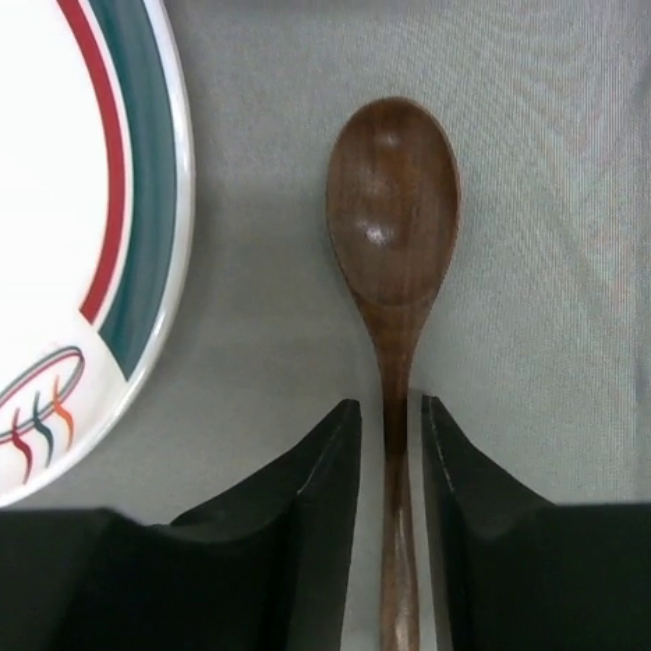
[request] Gripper fingertips — closer to the plate located at (77, 147) or the dark wooden spoon located at (393, 180)?
[reply] The dark wooden spoon.
